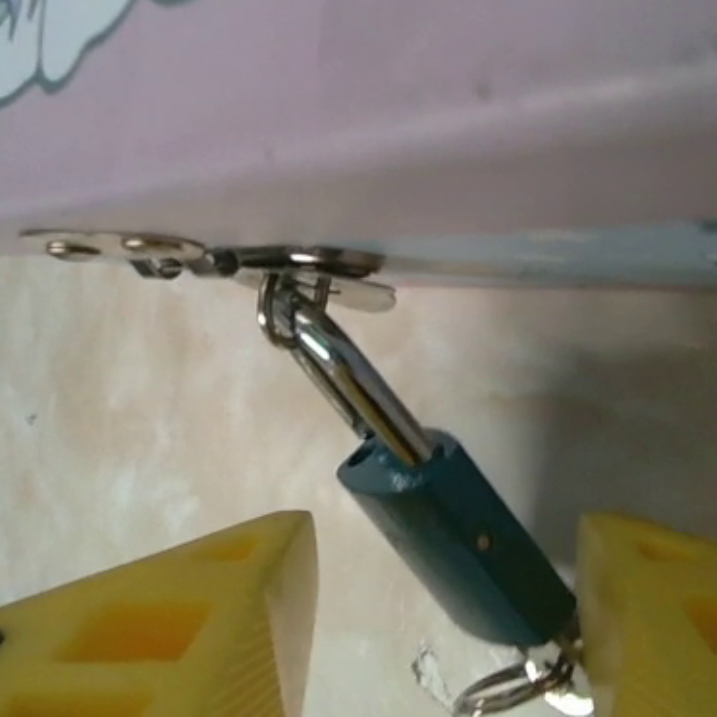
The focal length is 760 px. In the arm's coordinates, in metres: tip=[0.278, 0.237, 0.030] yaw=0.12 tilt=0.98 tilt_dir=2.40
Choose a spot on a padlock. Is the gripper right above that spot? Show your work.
Padlock: at (455, 534)
Spot straight below the gripper: (448, 549)
Gap right in the image ≈ 0.006 m
Gap up in the image ≈ 0.002 m
Image right, in the arm's axes = (cos(yaw), sin(yaw)) = (cos(0.12), sin(0.12)) = (0.993, 0.120)
Image up, in the arm's axes = (-sin(yaw), cos(yaw)) = (-0.120, 0.993)
Move = gap right × image right + gap up × image up = 0.006 × (0.993, 0.120) + 0.002 × (-0.120, 0.993) = (0.006, 0.003) m
Target = tip + move = (0.278, 0.237) + (0.006, 0.003) = (0.284, 0.240) m
Distance to move = √(0.006² + 0.003²) = 0.007 m
Lined up (within 0.02 m)? 0.007 < 0.02, so yes
